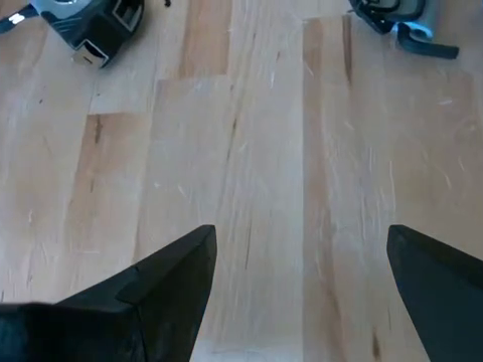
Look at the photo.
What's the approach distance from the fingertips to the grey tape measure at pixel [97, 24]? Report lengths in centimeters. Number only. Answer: 10.1
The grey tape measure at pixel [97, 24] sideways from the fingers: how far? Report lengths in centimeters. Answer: 11.0 to the left
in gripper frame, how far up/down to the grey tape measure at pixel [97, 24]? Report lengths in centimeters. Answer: 7.7 up
